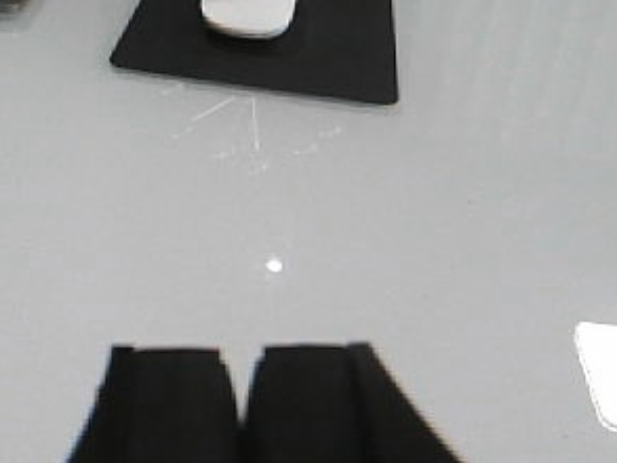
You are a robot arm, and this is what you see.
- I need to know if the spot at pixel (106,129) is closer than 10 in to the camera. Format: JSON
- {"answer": false}
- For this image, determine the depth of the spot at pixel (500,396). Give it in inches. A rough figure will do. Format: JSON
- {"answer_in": 15}
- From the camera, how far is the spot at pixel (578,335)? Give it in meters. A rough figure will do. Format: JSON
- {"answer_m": 0.42}
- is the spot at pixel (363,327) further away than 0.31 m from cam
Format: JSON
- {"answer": true}
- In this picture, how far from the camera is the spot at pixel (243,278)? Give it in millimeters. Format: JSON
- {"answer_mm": 422}
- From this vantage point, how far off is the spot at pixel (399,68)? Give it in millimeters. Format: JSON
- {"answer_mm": 620}
